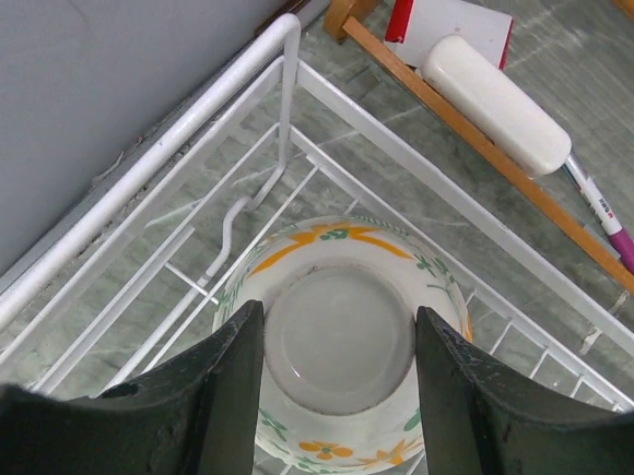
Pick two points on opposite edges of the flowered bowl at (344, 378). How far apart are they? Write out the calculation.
Physical size: about 10.4 cm
Opposite edges: (305, 220), (398, 465)
Size in pixels = sqrt((398 - 305)^2 + (465 - 220)^2) = 262 px
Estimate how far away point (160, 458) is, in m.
0.06
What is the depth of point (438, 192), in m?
0.18
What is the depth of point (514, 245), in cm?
17.6
